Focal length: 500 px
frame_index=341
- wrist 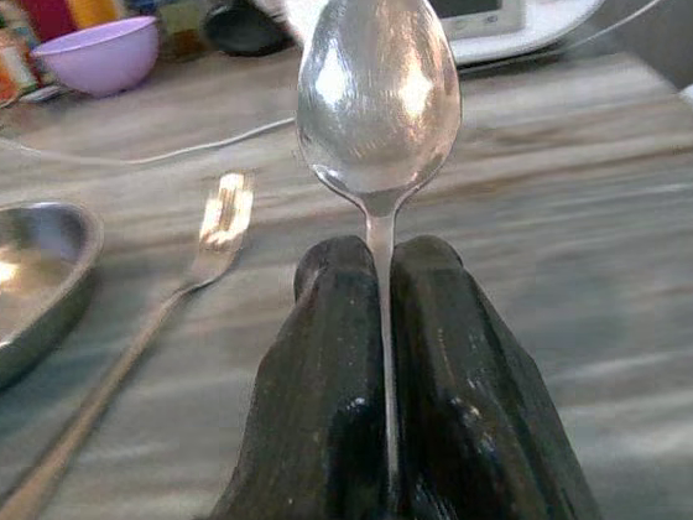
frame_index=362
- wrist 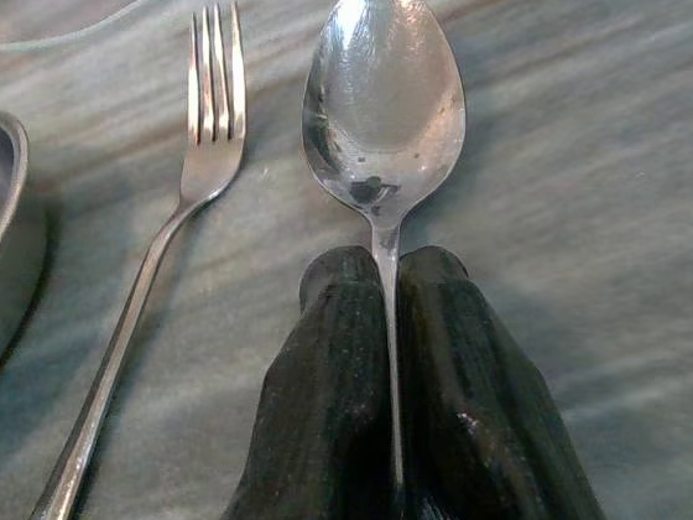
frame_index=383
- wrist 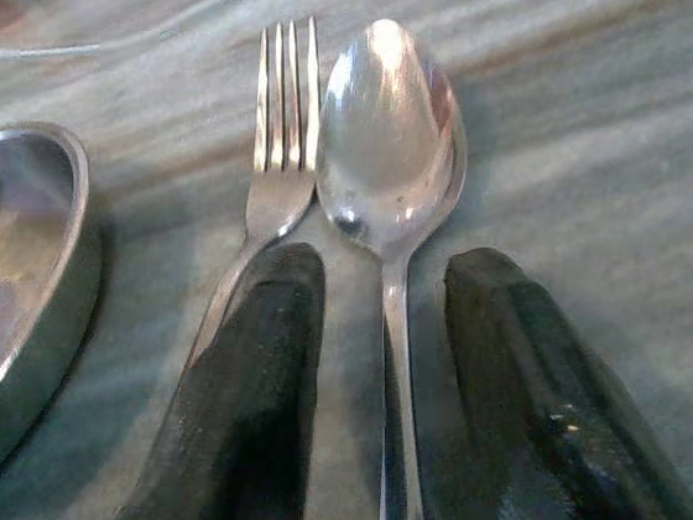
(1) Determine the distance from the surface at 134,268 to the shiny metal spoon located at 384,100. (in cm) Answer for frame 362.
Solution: About 7.7 centimetres.
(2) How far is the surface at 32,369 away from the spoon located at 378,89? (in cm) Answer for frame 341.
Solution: About 17.2 centimetres.
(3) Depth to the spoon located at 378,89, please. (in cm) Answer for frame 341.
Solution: About 11.5 centimetres.
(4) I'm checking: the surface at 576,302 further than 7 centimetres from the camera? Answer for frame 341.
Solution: Yes.
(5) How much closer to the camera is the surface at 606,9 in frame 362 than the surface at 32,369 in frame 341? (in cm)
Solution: 7.3 centimetres.
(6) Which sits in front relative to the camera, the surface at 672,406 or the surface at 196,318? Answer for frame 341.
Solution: The surface at 672,406.
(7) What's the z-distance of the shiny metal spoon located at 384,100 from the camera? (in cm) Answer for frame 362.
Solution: About 12.0 centimetres.
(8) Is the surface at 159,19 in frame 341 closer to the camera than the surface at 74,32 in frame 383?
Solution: No.
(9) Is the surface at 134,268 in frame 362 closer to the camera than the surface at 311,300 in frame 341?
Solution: No.
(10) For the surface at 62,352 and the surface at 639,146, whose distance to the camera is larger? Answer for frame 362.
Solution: The surface at 62,352.
